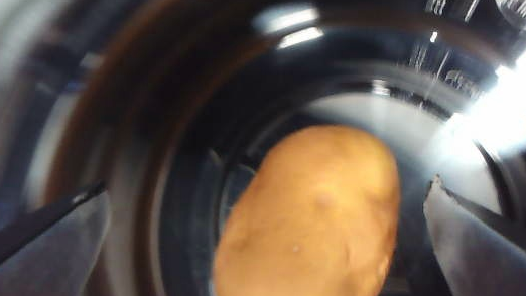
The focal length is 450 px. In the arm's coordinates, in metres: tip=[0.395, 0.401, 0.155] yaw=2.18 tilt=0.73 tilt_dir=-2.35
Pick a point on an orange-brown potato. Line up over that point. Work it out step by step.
Orange-brown potato: at (311, 218)
Where the gripper would land: (277, 201)
Error right in the image ~ 0.012 m
Error up in the image ~ -0.006 m
Image right, in the arm's axes = (cos(yaw), sin(yaw)) = (cos(2.18), sin(2.18)) = (-0.572, 0.820)
Image up, in the arm's axes = (-sin(yaw), cos(yaw)) = (-0.820, -0.572)
Move = error right * image right + error up * image up = 0.012 * (-0.572, 0.820) + (-0.006) * (-0.820, -0.572) = (-0.002, 0.013) m
Target = tip + move = (0.395, 0.401) + (-0.002, 0.013) = (0.393, 0.414) m
Distance to move = sqrt((-0.002)**2 + 0.013**2) = 0.013 m
Lined up to begin with (within 0.02 m)? 0.013 < 0.02, so yes
